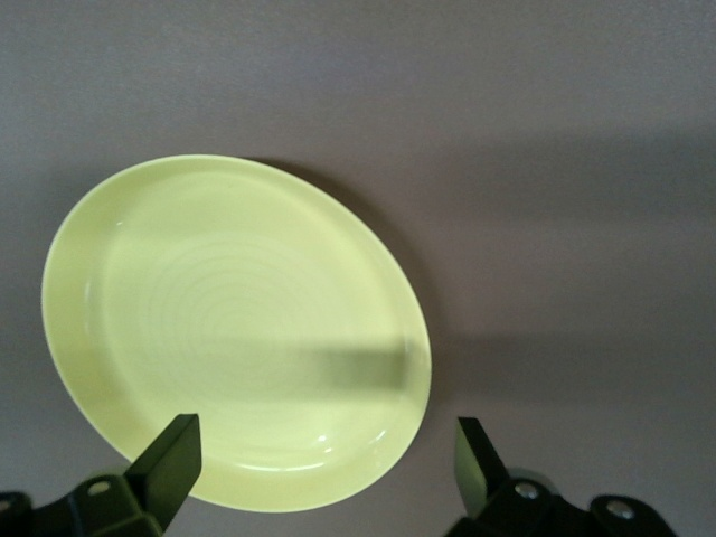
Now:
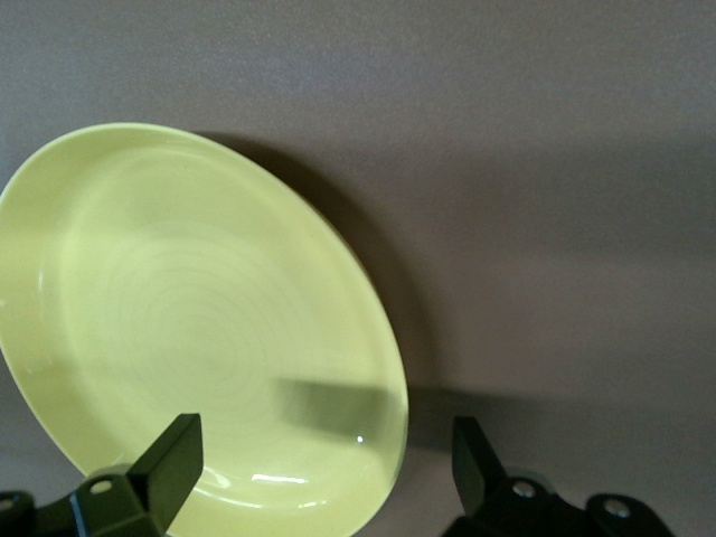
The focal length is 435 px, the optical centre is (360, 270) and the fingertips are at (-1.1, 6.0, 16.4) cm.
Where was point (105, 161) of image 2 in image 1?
[154, 187]
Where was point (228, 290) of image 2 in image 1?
[264, 283]
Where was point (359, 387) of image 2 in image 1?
[385, 350]
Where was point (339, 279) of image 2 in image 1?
[365, 261]
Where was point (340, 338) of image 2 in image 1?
[368, 310]
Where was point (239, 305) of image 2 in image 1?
[275, 295]
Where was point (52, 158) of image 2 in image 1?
[109, 189]
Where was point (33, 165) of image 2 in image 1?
[92, 196]
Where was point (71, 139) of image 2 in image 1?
[128, 173]
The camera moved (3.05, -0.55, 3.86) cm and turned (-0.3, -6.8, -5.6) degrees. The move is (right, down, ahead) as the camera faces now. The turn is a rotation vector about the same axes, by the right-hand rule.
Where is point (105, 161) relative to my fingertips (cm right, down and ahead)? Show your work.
Same point in image 1: (154, 187)
Lens distortion: small
Corrected for the turn = (154, 187) rotated by (0.3, 6.8, 5.6) degrees = (222, 172)
Parallax in x = 222 - 105 = 117 px
Pixels from centre = 222 - 360 = -138 px
Depth = (focal length · move right - pixels from centre · move ahead) / parallax = (435 · 3.05 - (-138) · 3.86) / 117 = (1326.75 - (-532.68)) / 117 = 1859.43 / 117 = 15.9 cm
Right of the camera = (x - centre x) · depth / focal length = (105 - 360) · 15.9 / 435 = -9.3 cm
Down from the camera = (y - centre y) · depth / focal length = (161 - 270) · 15.9 / 435 = -4.0 cm
Offset = (right, down, depth) - fingertips = (-9.3, -4.0, 15.9) - (-1.1, 6.0, 16.4) = (-8.2, -10.0, -0.5) cm
If I closed now, would that point be between the fingertips? no
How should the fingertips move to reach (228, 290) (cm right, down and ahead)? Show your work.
Same point in image 1: (264, 283)
Lens distortion: small
Corrected for the turn = (264, 283) rotated by (0.3, 6.8, 5.6) degrees = (316, 274)
Parallax in x = 316 - 228 = 88 px
Pixels from centre = 316 - 360 = -44 px
Depth = (focal length · move right - pixels from centre · move ahead) / parallax = (435 · 3.05 - (-44) · 3.86) / 88 = (1326.75 - (-169.84)) / 88 = 1496.59 / 88 = 17.0 cm
Right of the camera = (x - centre x) · depth / focal length = (228 - 360) · 17.0 / 435 = -5.2 cm
Down from the camera = (y - centre y) · depth / focal length = (290 - 270) · 17.0 / 435 = 0.8 cm
Offset = (right, down, depth) - fingertips = (-5.2, 0.8, 17.0) - (-1.1, 6.0, 16.4) = (-4.1, -5.2, 0.6) cm
If I closed now, would that point be between the fingertips? no
